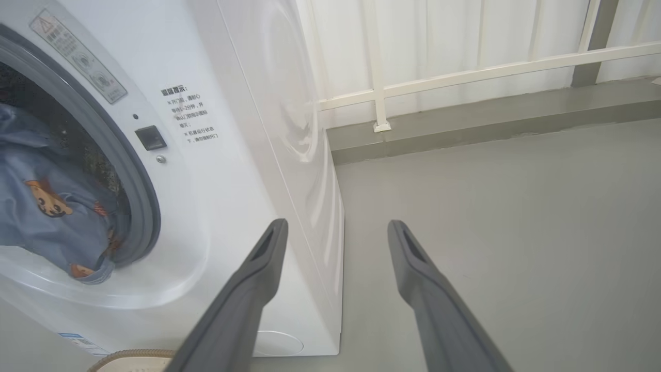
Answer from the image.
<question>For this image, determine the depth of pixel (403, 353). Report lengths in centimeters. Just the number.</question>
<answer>43.2</answer>
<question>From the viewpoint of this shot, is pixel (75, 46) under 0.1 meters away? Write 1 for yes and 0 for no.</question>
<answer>0</answer>
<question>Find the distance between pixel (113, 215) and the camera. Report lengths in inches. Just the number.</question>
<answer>12.4</answer>
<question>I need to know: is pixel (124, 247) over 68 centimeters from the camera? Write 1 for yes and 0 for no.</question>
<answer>0</answer>
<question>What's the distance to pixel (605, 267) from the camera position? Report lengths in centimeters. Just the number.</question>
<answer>46.0</answer>
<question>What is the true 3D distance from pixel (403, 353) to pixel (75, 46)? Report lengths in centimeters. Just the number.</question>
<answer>57.2</answer>
